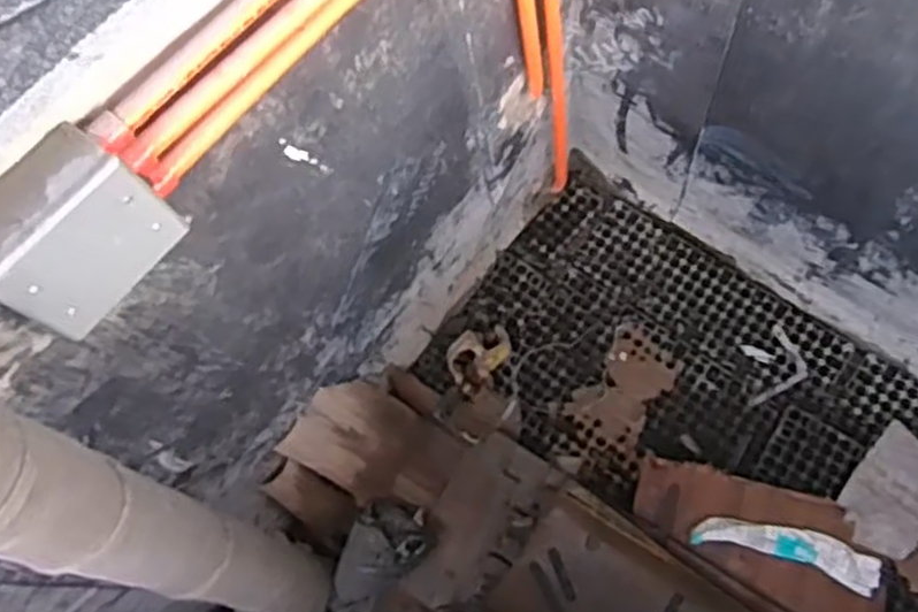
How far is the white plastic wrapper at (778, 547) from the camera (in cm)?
127.5
